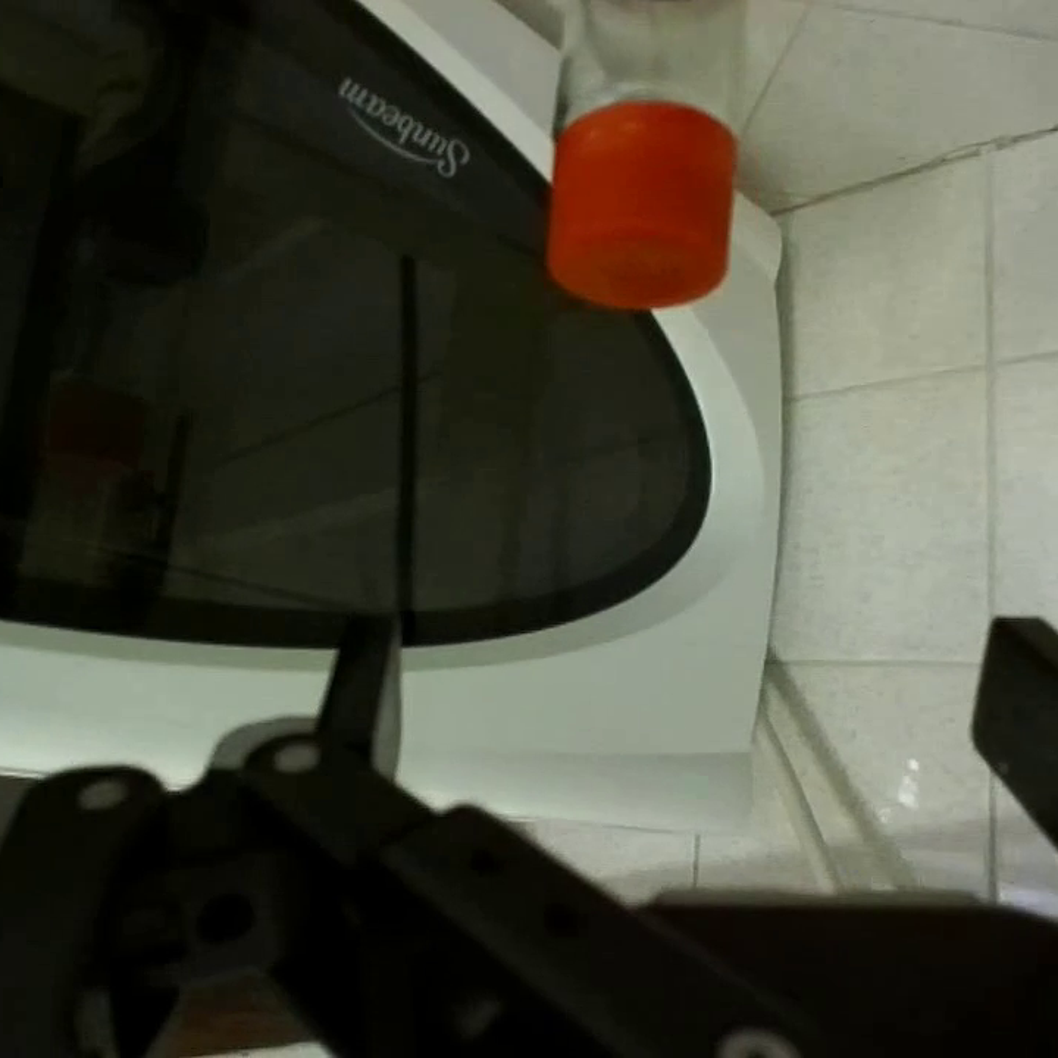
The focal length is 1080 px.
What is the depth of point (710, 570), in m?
0.36
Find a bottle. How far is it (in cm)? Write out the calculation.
Position in the image: (653, 49)
Edges: (555, 146), (735, 158)
Size in the image = sqrt((735 - 555)^2 + (158 - 146)^2) = 180 px
Real size ≈ 3.0 cm
Depth = focal length * real size / size in the image = 1080 * 3.0 / 180 = 18.0 cm
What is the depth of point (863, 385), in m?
0.41
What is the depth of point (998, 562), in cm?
36.3
